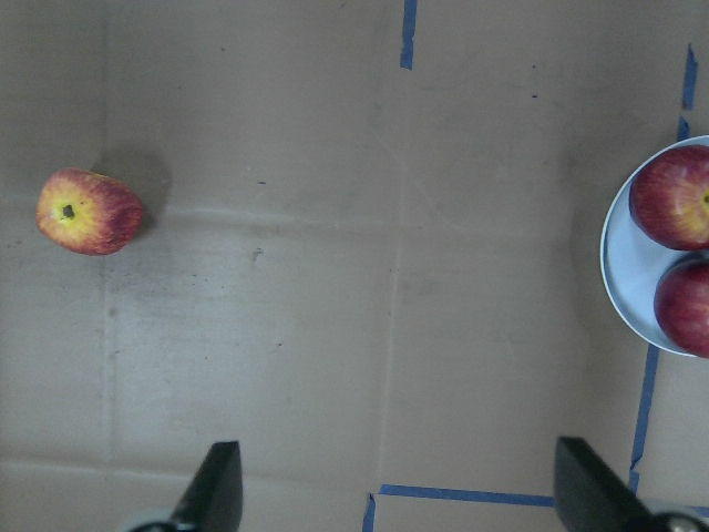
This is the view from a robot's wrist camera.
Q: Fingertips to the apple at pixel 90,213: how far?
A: 12.5 inches.
